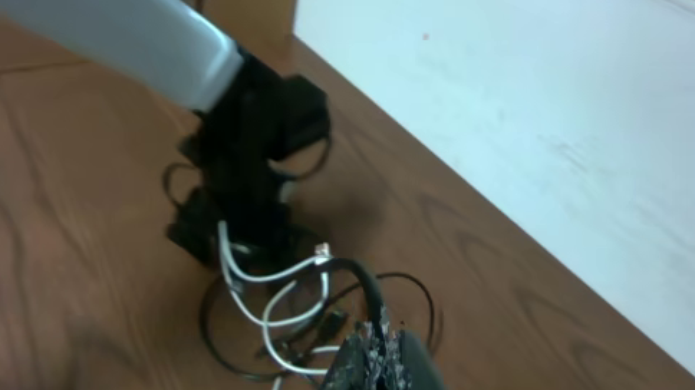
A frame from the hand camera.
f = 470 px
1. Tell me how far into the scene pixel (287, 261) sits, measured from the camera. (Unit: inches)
19.9in
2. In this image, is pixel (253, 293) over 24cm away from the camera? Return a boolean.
true
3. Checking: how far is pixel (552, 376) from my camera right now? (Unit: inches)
20.7in
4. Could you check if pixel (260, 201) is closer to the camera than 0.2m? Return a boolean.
false
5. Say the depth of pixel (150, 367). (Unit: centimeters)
45.7cm
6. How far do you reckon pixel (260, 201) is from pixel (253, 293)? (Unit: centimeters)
14.5cm
